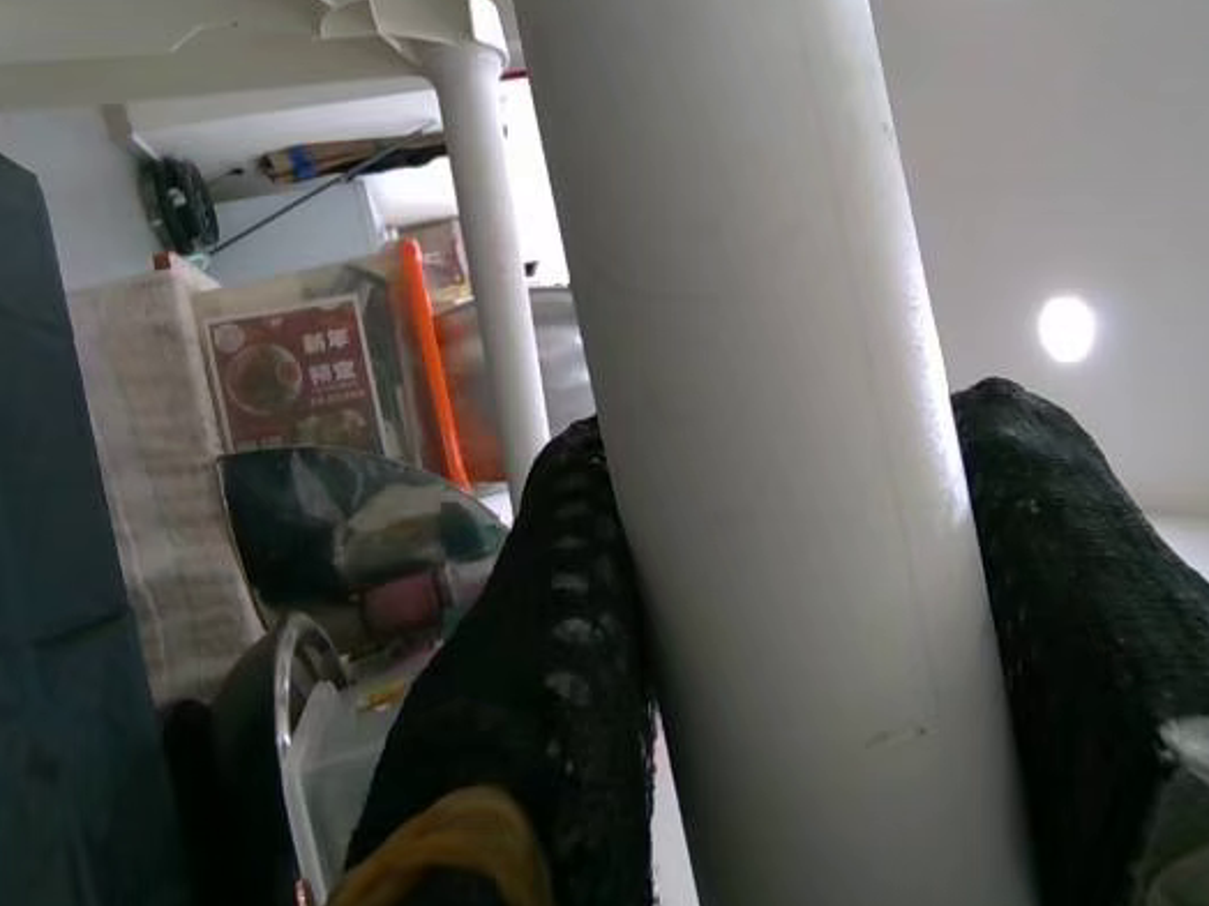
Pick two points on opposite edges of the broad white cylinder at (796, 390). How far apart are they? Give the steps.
True span ≈ 2.7 cm
Edges: (605, 429), (939, 361)
Apparent span = √((939 - 605)² + (429 - 361)²) = 341 px
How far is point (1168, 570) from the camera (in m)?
0.062
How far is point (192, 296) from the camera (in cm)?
104.6
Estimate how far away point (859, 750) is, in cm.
6.6
